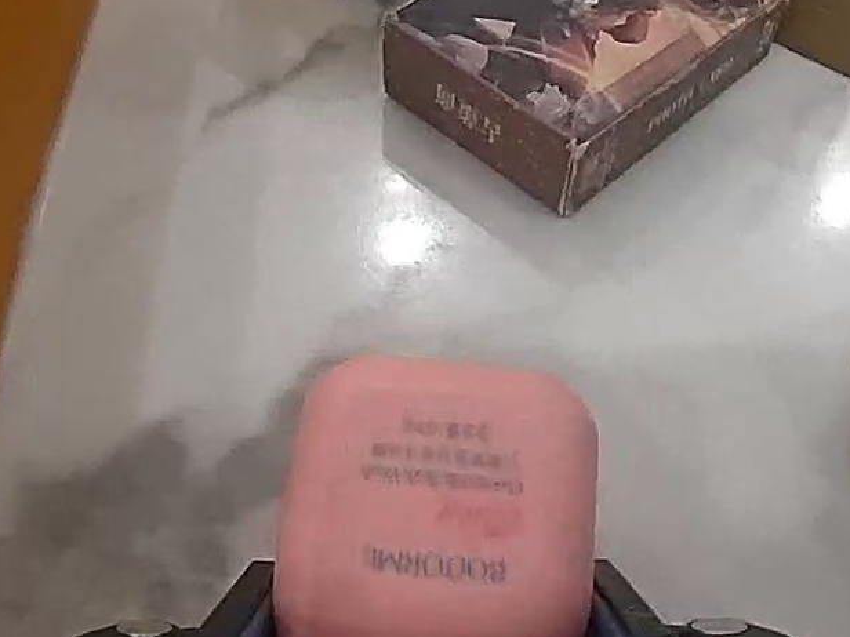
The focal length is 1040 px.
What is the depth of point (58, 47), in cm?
23.0
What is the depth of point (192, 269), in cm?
21.0
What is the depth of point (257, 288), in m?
0.208
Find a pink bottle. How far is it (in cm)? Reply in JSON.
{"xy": [439, 501], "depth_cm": 12.9}
